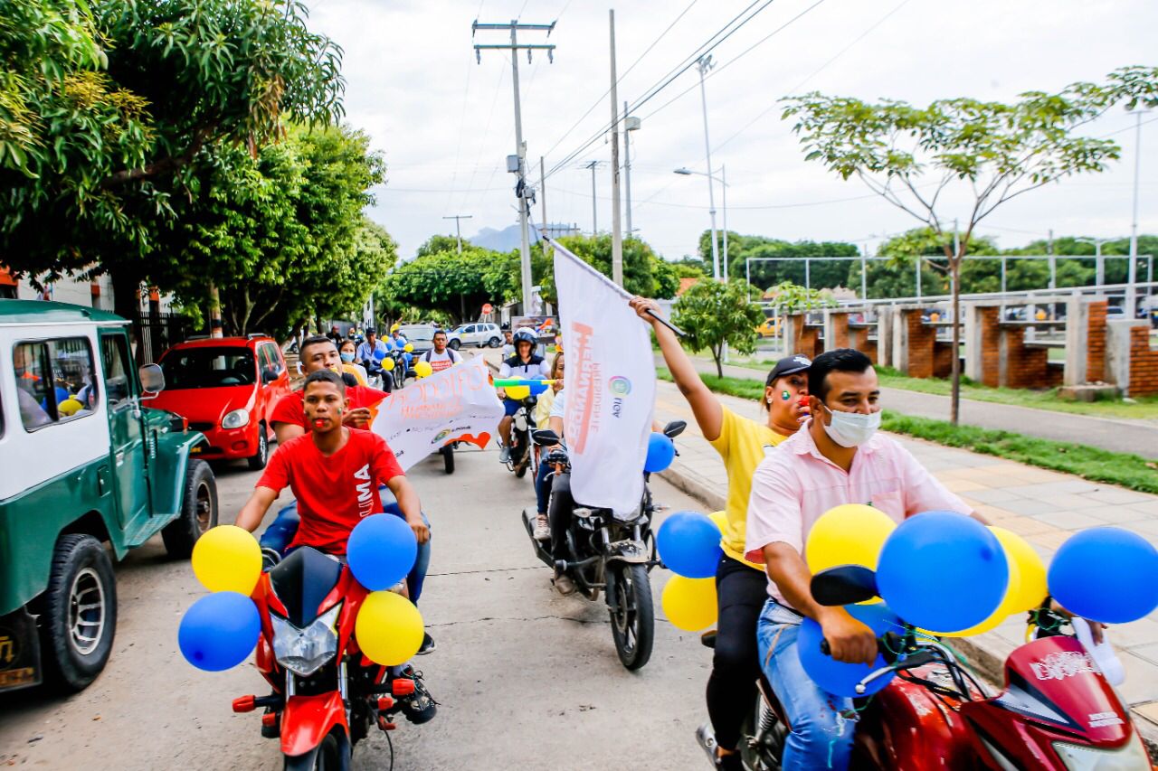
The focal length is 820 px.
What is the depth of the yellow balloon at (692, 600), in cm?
324.4
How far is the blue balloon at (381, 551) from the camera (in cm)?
299.0
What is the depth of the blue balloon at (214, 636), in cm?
278.3
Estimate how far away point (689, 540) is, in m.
3.152
